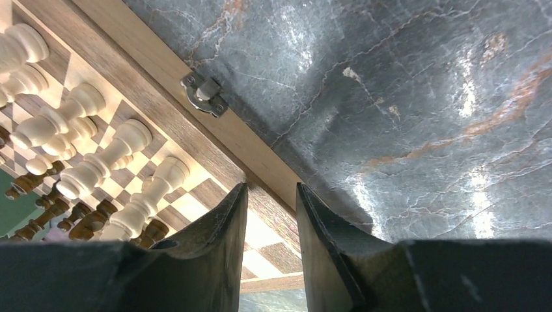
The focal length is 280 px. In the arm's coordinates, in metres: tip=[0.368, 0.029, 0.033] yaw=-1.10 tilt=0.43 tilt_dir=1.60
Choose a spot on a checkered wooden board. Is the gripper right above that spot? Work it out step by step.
Checkered wooden board: at (271, 256)
Spot straight below the gripper: (274, 182)
Offset right in the image ≈ -0.001 m
Offset up in the image ≈ -0.068 m
Image right, in the arm's axes = (cos(yaw), sin(yaw)) = (cos(-1.10), sin(-1.10)) = (0.454, -0.891)
Image up, in the arm's axes = (-sin(yaw), cos(yaw)) = (0.891, 0.454)
Move = offset right * image right + offset up * image up = -0.001 * (0.454, -0.891) + (-0.068) * (0.891, 0.454) = (-0.061, -0.030) m
New position = tip + move = (0.368, 0.029) + (-0.061, -0.030) = (0.307, -0.001) m
Distance to move = sqrt((-0.061)^2 + (-0.030)^2) = 0.068 m
Lined up (within 0.02 m)? 0.068 >= 0.02, so no
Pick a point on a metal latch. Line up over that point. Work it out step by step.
Metal latch: at (206, 100)
Spot straight below the gripper: (274, 182)
Offset right in the image ≈ -0.037 m
Offset up in the image ≈ 0.041 m
Image right, in the arm's axes = (cos(yaw), sin(yaw)) = (cos(-1.10), sin(-1.10)) = (0.454, -0.891)
Image up, in the arm's axes = (-sin(yaw), cos(yaw)) = (0.891, 0.454)
Move = offset right * image right + offset up * image up = -0.037 * (0.454, -0.891) + 0.041 * (0.891, 0.454) = (0.020, 0.052) m
New position = tip + move = (0.368, 0.029) + (0.020, 0.052) = (0.388, 0.081) m
Distance to move = sqrt(0.020^2 + 0.052^2) = 0.056 m
Lined up already (within 0.02 m)? 0.056 >= 0.02, so no
